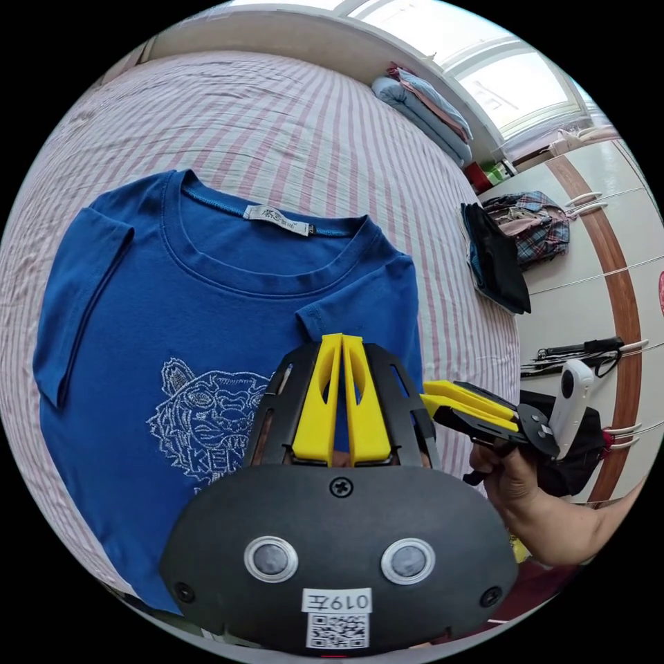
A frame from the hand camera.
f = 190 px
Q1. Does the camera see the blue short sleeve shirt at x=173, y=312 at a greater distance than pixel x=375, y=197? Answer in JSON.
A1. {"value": false}

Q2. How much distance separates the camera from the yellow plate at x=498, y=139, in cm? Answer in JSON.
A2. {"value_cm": null}

